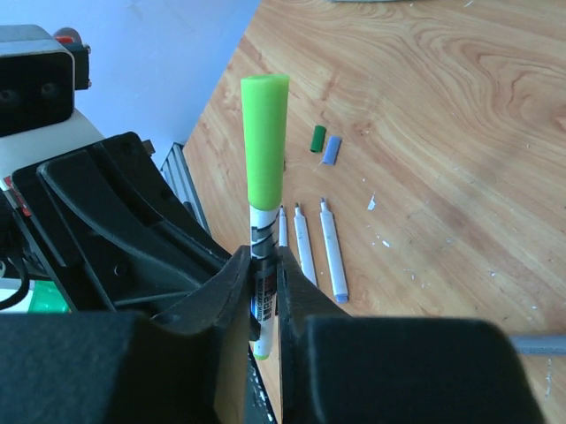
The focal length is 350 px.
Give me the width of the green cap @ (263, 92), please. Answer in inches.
0.4 inches.
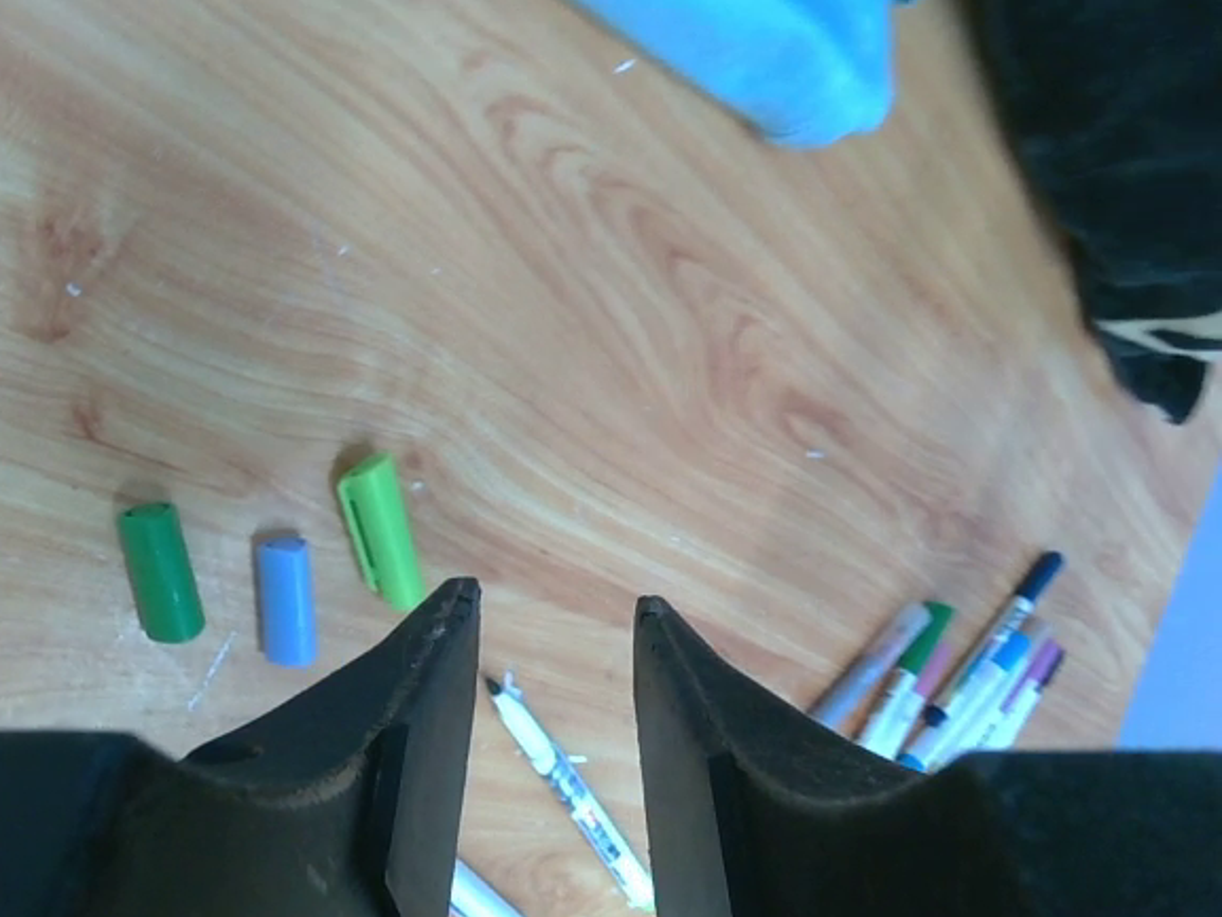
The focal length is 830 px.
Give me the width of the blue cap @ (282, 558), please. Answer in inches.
0.5 inches.
